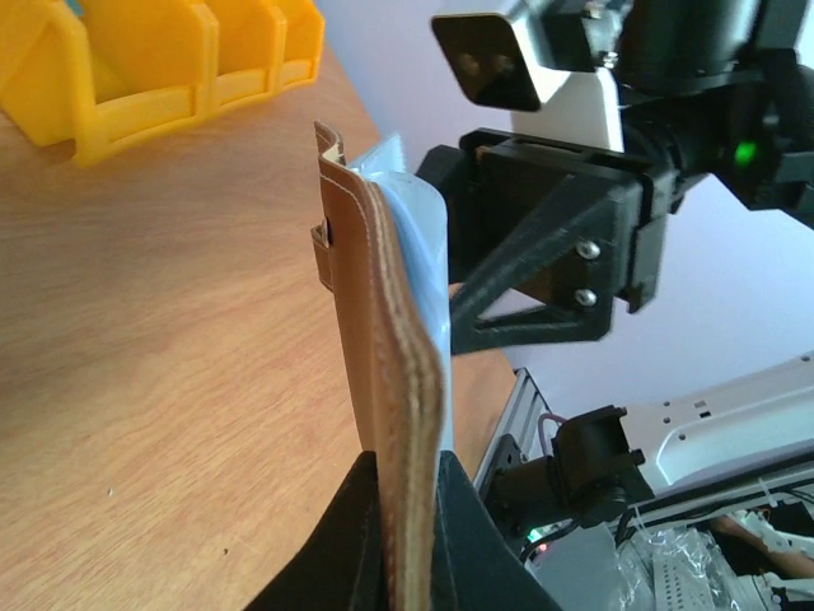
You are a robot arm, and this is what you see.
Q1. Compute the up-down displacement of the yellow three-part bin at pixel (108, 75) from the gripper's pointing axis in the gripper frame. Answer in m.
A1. 0.064 metres up.

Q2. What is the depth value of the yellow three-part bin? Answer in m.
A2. 0.335 metres.

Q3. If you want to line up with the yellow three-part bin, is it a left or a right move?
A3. Left.

